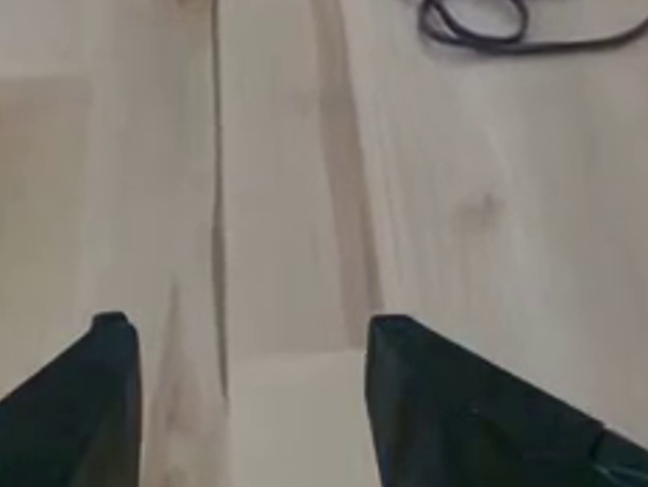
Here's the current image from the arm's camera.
| nearest to cam (the spot at pixel column 412, row 480|the spot at pixel column 120, row 301) | The spot at pixel column 412, row 480 |
| the spot at pixel column 610, row 32 depth (from camera) | 315 millimetres |
| camera-to-spot at pixel column 332, row 429 distance | 237 millimetres |
| further back: the spot at pixel column 532, row 201 or the spot at pixel column 104, row 374 | The spot at pixel column 532, row 201 |
| the spot at pixel column 521, row 474 range from camera | 73 millimetres |
| 3D distance between the spot at pixel column 610, row 32 and the spot at pixel column 120, row 301 | 186 millimetres |
| the spot at pixel column 412, row 480 / the spot at pixel column 104, row 374 distance | 33 millimetres |
